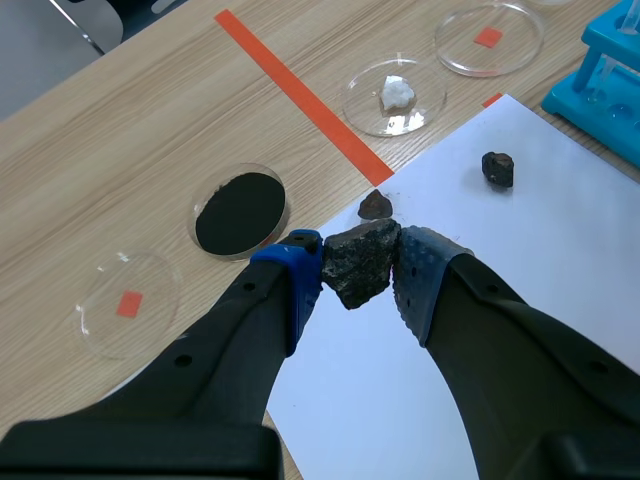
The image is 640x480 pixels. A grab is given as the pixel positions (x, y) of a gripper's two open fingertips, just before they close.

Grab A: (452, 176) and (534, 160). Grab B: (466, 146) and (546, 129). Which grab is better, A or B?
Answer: A

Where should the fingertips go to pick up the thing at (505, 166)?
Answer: [[464, 168], [529, 181]]

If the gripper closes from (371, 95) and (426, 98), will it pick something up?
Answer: Yes

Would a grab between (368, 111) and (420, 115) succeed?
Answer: No

